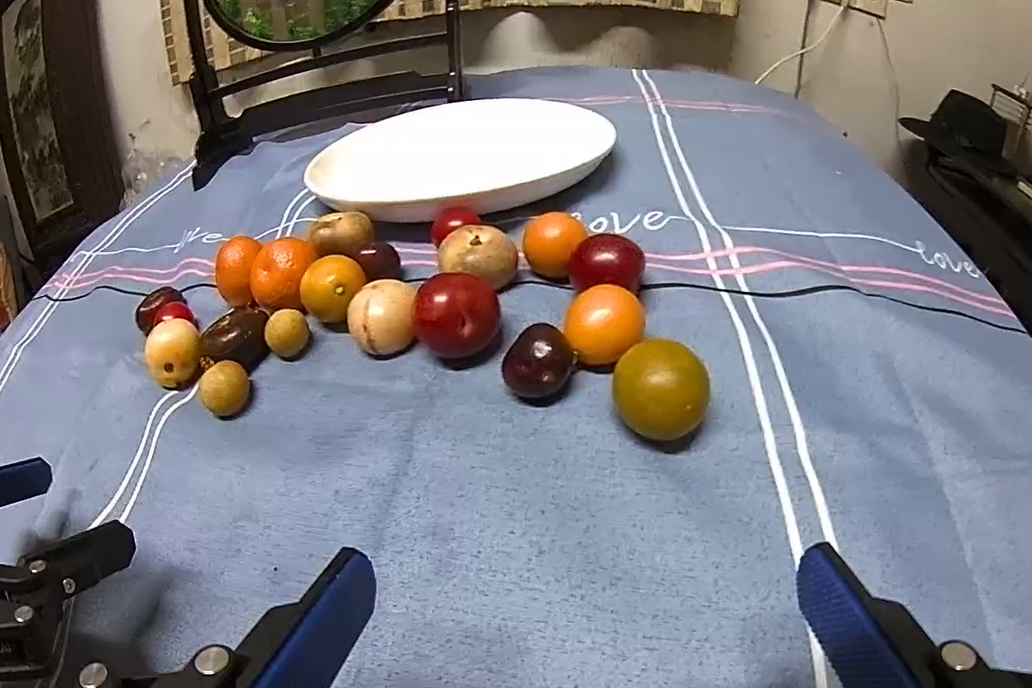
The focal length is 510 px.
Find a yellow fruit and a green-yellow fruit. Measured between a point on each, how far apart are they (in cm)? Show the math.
Yellow fruit: pixel (224, 385), depth ≈ 19.9 cm
Green-yellow fruit: pixel (661, 382), depth ≈ 18.3 cm
Offset in the image plane ≈ 20.1 cm
Depth offset = 19.9 - 18.3 = 1.6 cm
Straight-line distance = sqrt(offset in the image plane^2 + depth offset^2) = sqrt(20.1^2 + 1.6^2) = 20.2 cm
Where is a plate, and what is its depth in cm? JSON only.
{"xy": [495, 154], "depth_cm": 40.2}
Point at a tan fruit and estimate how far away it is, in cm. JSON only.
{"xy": [481, 251], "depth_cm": 25.2}
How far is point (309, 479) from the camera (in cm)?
18.3
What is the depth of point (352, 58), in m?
0.44
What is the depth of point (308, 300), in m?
0.23
